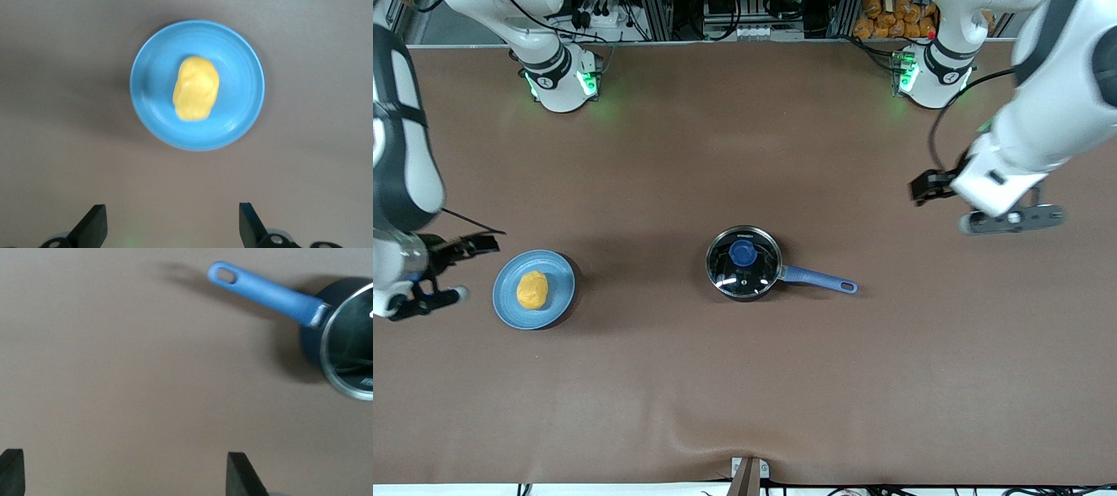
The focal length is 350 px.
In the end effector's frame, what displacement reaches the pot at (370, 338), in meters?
0.301 metres right, 0.041 metres up and 0.287 metres forward.

